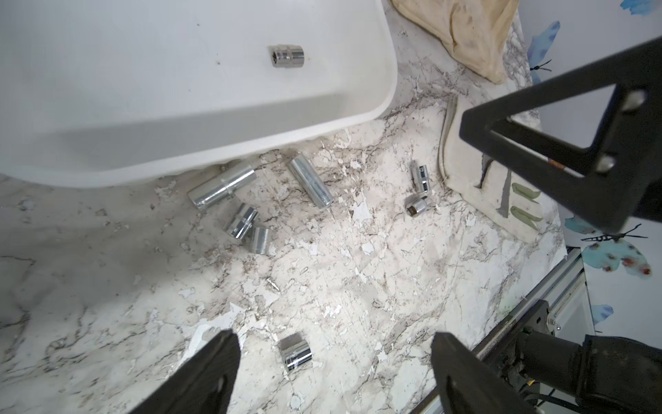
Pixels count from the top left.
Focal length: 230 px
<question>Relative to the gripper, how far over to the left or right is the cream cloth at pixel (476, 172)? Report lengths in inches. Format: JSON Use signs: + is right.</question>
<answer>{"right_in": 8}</answer>
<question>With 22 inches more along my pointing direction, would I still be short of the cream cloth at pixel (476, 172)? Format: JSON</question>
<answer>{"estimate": false}</answer>
